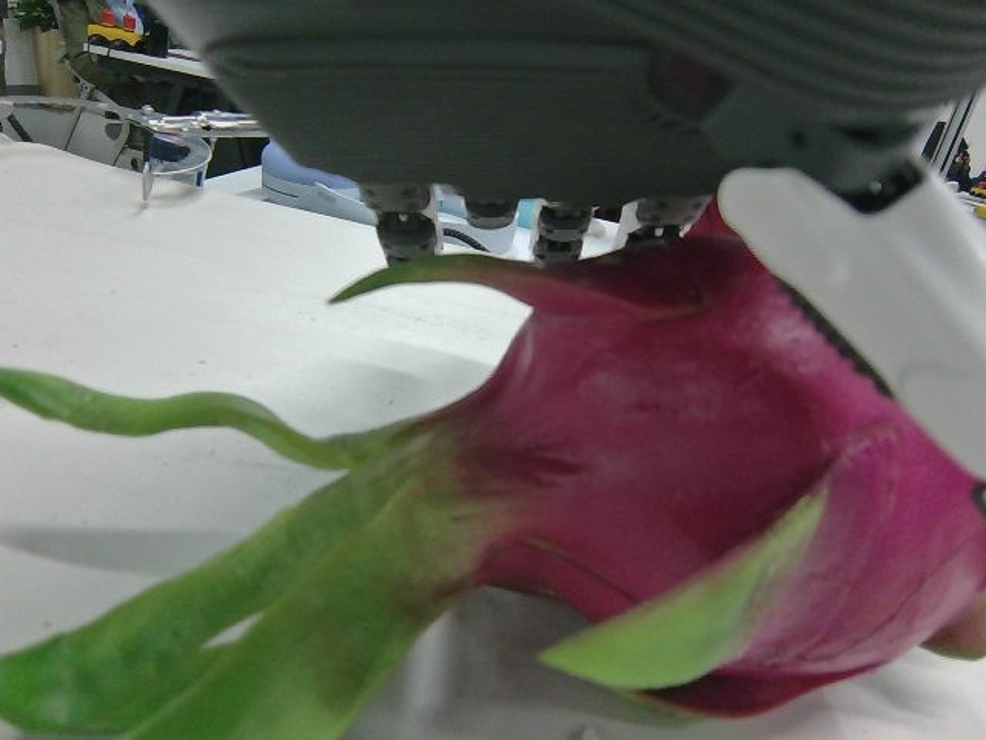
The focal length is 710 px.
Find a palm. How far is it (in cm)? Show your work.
Location: (615, 93)
Endpoints: (234, 103), (954, 103)
Size in the image = 954 − 234 = 720 px
Actual size ≈ 7.9 cm
Depth = focal length × actual size / size in the image = 710 × 7.9 / 720 = 7.8 cm
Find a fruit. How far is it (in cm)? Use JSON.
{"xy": [694, 524], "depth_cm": 12.5}
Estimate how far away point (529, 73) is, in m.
0.077
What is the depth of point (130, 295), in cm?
31.1
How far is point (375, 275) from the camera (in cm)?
12.8
